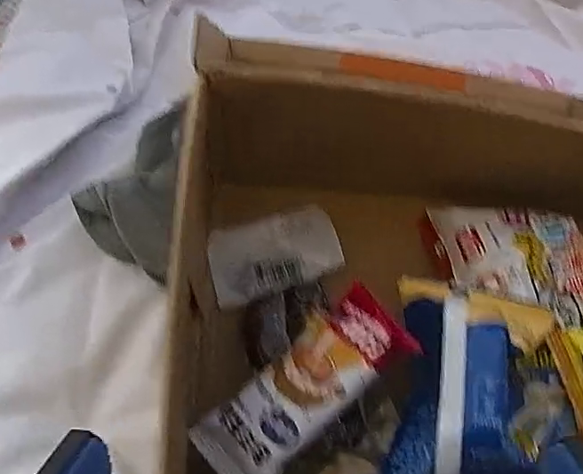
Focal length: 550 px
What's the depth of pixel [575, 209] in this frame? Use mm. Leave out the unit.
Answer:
316
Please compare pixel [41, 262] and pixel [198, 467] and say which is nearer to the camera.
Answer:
pixel [198, 467]
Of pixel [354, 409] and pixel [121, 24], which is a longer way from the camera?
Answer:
pixel [121, 24]
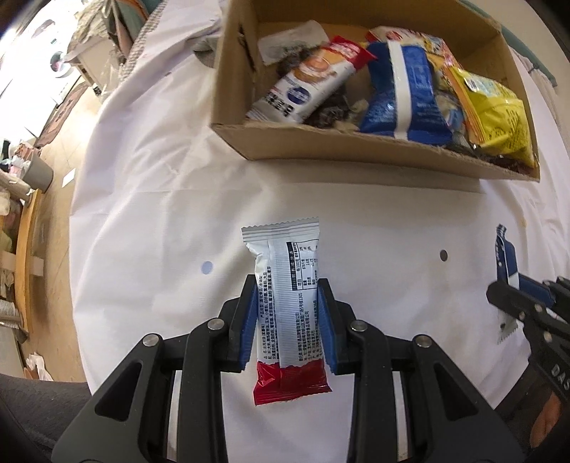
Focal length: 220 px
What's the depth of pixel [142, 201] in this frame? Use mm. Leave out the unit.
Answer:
158
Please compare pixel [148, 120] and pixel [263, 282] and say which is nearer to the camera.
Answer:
pixel [263, 282]
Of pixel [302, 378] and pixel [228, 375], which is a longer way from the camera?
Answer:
pixel [228, 375]
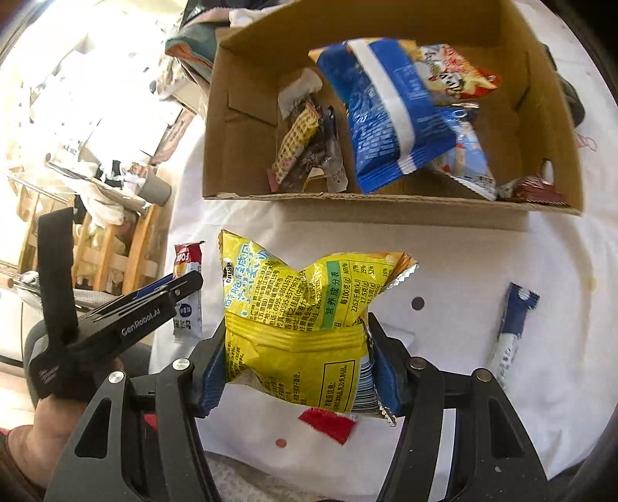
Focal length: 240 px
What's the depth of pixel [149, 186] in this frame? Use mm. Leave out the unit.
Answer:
1336
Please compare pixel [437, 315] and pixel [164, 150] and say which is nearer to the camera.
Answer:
pixel [437, 315]
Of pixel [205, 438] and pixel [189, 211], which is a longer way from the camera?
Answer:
pixel [189, 211]
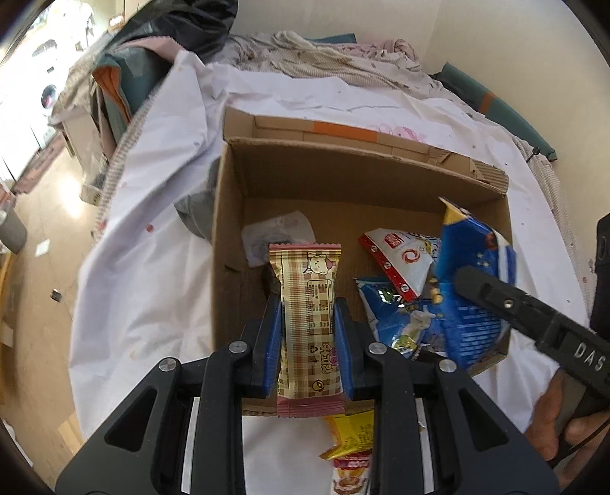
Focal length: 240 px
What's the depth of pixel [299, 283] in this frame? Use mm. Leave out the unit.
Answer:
115
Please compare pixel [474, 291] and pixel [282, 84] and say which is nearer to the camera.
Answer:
pixel [474, 291]
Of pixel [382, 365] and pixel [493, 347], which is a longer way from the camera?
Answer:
pixel [493, 347]
